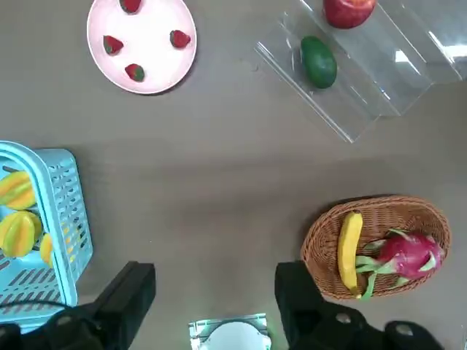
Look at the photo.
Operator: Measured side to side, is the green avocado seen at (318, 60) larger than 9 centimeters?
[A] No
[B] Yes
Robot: A
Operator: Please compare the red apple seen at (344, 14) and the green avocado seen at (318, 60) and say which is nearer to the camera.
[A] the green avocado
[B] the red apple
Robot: B
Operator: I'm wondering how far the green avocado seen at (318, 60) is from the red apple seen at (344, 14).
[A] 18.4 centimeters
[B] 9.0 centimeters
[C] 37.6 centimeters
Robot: B
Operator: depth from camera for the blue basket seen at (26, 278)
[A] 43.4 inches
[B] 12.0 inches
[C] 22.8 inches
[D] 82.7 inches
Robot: C
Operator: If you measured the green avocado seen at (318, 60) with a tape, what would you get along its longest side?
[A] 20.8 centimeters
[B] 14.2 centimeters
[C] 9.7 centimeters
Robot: C
